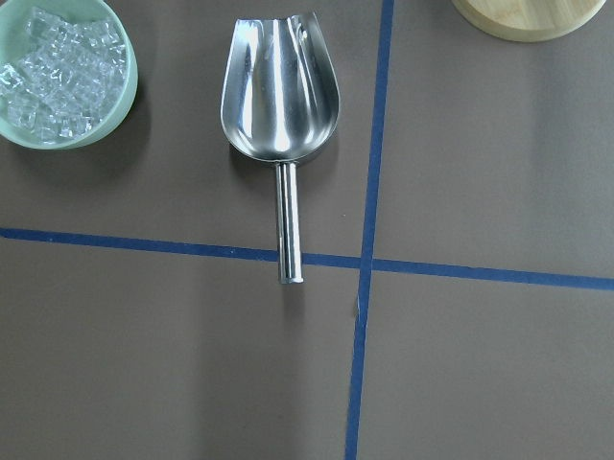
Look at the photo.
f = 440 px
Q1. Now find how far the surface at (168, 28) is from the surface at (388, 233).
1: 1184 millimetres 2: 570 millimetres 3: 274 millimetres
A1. 3

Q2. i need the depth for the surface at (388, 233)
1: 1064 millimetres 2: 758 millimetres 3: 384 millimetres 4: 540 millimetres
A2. 3

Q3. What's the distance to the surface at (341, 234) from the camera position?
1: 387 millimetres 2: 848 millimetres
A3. 1

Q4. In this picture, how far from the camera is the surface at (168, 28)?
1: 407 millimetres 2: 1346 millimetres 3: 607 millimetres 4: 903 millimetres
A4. 1

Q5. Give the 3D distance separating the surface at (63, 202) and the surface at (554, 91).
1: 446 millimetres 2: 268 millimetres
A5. 1

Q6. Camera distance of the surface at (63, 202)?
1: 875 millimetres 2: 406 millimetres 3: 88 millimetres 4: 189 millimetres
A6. 2

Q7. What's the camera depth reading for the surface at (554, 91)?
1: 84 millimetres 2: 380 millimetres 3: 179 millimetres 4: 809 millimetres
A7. 2

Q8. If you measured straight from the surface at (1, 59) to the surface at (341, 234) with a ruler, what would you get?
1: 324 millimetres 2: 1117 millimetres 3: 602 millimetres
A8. 1

